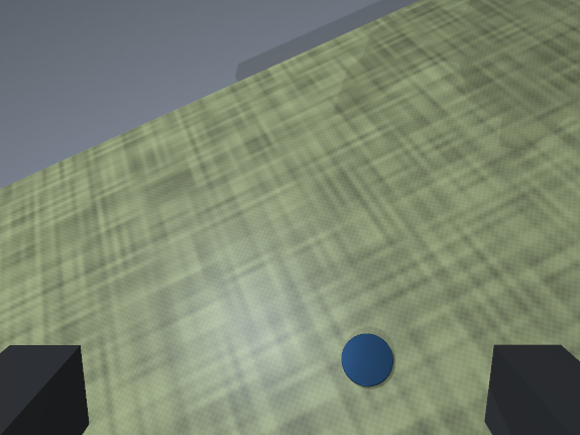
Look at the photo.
Query: Find the depth of the coin seen at (367, 359). No need to be exact. Tell me briefly.
Result: Maybe 173 mm.
Query: Depth check: is point (159, 10) in front of point (487, 169) from the camera's point of view? (yes/no)
Result: No.
Query: Estimate the camera's range to point (275, 318). No need to be exact. Tell me briefly.
Result: 194 mm.
Query: What's the camera's distance to point (177, 56)? No need to be exact. Tell me briefly.
Result: 1762 mm from the camera.
